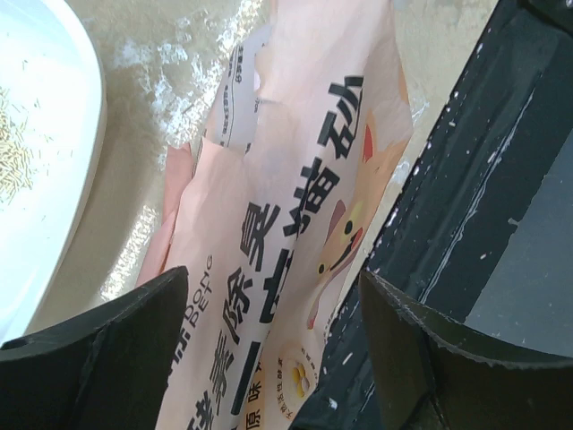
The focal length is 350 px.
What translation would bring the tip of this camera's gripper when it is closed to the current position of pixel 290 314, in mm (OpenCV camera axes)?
(7, 23, 24)

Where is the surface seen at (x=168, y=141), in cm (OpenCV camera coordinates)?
(-9.5, -5.9, 26.8)

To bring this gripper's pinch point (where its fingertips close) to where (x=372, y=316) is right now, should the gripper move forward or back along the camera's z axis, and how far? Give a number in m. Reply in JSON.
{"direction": "back", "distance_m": 0.025}

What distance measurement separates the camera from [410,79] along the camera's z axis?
0.942 feet

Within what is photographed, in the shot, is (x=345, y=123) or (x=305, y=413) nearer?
(x=345, y=123)

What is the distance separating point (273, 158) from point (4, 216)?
24.7 cm

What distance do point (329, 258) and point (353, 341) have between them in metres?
0.161

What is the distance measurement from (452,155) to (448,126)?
0.024 m

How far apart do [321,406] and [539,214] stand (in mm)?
263

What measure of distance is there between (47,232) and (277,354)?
0.211 m

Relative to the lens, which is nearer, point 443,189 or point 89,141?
point 89,141

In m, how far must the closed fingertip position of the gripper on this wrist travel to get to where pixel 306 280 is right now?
0.028

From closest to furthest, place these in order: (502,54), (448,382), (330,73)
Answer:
1. (448,382)
2. (330,73)
3. (502,54)

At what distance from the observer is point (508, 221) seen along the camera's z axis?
1.015ft

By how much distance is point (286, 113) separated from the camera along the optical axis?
0.388 ft

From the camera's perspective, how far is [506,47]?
0.291 metres

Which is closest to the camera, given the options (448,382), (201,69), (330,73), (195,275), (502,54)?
(448,382)

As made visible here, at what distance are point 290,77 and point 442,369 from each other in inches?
3.82

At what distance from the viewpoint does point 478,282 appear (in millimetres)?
314

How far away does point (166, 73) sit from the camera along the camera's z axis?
0.855 ft

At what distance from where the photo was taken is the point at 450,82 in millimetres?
293

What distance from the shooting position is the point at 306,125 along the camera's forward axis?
114mm

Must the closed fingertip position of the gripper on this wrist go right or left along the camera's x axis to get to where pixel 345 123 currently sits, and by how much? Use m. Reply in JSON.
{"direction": "right", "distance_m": 0.026}

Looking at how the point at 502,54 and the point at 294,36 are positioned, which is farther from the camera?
the point at 502,54

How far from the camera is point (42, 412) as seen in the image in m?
0.061

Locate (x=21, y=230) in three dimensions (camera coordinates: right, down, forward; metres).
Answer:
(-0.204, 0.010, 0.259)

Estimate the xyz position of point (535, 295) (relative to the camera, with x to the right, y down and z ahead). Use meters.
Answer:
(0.229, 0.073, 0.324)
